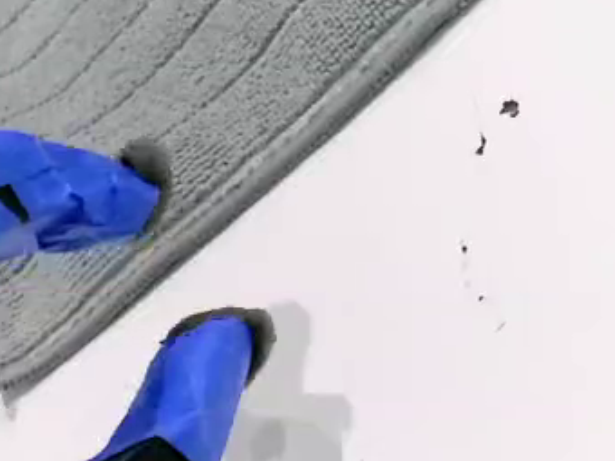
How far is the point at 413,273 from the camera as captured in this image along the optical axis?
0.143 m

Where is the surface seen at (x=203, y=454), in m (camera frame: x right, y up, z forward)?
(-0.013, -0.029, 0.106)

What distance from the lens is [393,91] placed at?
0.520 feet

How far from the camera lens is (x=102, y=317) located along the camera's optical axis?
18.7cm

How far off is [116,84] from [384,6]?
0.081 meters

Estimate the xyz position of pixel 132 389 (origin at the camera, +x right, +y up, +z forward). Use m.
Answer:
(-0.038, -0.034, 0.176)

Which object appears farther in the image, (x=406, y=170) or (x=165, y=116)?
(x=165, y=116)

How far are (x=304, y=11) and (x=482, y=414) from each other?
0.094 m

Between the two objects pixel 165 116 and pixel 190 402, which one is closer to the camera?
pixel 190 402

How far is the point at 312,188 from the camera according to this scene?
16.3 cm

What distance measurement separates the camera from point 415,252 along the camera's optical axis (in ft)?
0.473

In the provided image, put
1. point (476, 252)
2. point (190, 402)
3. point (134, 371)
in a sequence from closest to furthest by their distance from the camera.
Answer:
point (190, 402)
point (476, 252)
point (134, 371)

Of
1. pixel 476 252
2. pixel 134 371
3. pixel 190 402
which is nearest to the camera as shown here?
pixel 190 402

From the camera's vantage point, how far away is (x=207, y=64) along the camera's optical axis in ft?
0.628

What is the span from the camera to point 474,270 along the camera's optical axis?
0.136 m

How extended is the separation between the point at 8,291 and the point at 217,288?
7.0cm

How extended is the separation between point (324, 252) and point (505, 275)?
0.122 ft

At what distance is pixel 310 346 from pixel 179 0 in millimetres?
101

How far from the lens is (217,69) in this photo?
0.188 metres

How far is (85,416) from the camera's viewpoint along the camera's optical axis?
18.2 centimetres

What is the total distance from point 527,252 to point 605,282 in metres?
0.014

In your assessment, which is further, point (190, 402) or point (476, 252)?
point (476, 252)

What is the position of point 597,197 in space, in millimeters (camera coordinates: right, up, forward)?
(45, 5, 128)
